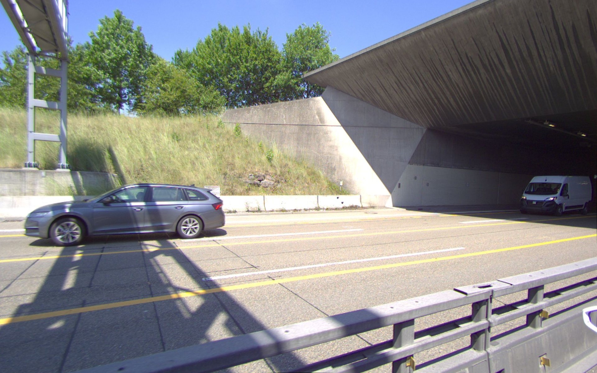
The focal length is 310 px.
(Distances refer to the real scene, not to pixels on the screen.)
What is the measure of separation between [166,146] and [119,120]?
3.90m

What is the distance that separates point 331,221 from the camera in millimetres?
12976

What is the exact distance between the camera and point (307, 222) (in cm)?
1241

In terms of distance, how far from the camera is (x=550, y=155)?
114ft

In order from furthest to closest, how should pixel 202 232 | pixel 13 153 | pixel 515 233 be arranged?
1. pixel 13 153
2. pixel 515 233
3. pixel 202 232

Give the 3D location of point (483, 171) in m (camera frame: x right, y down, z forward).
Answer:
(16.68, -1.51, 27.87)

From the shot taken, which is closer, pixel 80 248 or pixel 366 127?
pixel 80 248

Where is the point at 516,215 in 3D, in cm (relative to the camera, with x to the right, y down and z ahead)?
(1188, 142, 1690)

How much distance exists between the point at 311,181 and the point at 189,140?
8854 mm

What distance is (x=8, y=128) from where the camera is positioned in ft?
55.8

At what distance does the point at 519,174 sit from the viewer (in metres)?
31.3

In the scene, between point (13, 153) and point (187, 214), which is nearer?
point (187, 214)

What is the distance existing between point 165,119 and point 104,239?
17.1m

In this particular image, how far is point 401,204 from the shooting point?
22.5 m

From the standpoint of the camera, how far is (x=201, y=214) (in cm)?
845

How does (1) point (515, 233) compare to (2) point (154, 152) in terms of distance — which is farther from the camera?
(2) point (154, 152)

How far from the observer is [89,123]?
19580 millimetres

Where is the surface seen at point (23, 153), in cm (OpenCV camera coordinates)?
(-1367, -168, 1510)

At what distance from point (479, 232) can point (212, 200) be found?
8.86 meters

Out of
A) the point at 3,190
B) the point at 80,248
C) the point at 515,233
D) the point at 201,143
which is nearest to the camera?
the point at 80,248

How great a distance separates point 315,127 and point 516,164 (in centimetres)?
2172

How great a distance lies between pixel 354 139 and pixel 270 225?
46.3 ft

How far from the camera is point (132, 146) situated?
18.8 m
